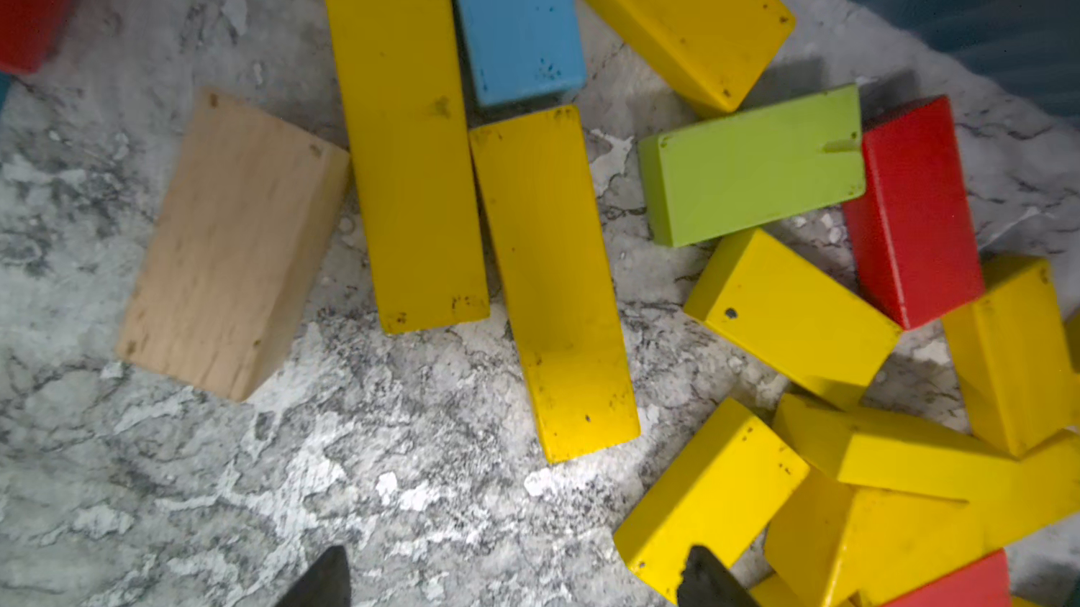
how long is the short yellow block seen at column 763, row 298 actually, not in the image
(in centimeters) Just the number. 6.2
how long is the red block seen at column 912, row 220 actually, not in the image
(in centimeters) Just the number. 6.0
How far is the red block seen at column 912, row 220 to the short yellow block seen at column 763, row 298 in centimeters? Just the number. 4.9
